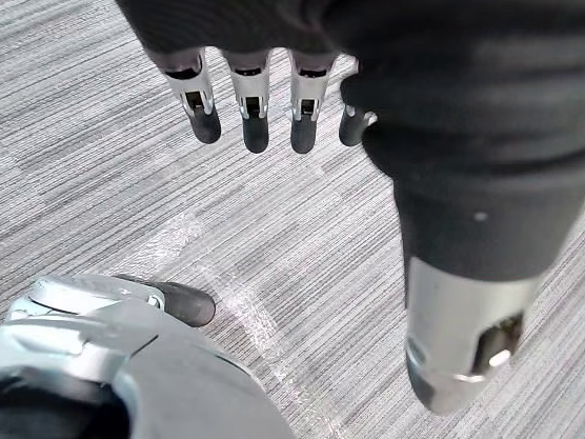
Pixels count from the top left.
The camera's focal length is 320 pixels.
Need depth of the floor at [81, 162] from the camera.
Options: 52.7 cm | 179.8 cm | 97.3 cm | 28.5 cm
52.7 cm
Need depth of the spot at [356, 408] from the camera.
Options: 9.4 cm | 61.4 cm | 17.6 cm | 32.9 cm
61.4 cm
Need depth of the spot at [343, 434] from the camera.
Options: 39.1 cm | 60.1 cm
60.1 cm
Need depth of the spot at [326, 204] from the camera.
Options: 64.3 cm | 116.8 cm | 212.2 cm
64.3 cm
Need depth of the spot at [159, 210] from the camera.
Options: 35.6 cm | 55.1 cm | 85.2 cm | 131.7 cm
55.1 cm
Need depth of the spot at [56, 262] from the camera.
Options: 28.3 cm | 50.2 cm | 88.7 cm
50.2 cm
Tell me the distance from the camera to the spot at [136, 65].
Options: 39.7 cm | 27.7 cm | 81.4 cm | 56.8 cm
56.8 cm
